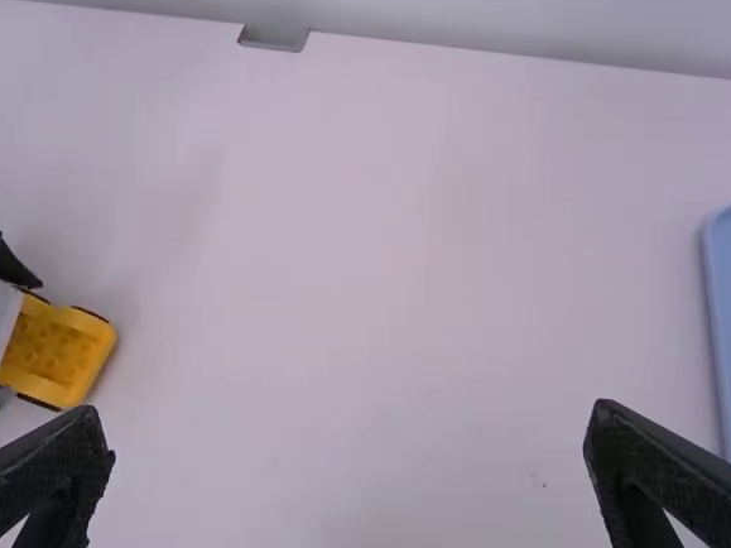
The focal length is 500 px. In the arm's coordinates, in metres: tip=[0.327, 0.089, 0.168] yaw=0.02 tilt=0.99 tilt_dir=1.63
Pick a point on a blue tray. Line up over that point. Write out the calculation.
Blue tray: at (724, 235)
Spot straight below the gripper: (368, 503)
Gap right in the picture ~ 0.247 m
Gap up in the picture ~ 0.160 m
Picture right, in the arm's axes = (cos(yaw), sin(yaw)) = (cos(0.02), sin(0.02)) = (1.000, 0.020)
Picture up, in the arm's axes = (-sin(yaw), cos(yaw)) = (-0.020, 1.000)
Move = gap right * picture right + gap up * picture up = 0.247 * (1.000, 0.020) + 0.160 * (-0.020, 1.000) = (0.244, 0.165) m
Target = tip + move = (0.327, 0.089) + (0.244, 0.165) = (0.571, 0.254) m
Distance to move = sqrt(0.244**2 + 0.165**2) = 0.295 m
Already lined up (within 0.02 m)? 0.295 >= 0.02, so no
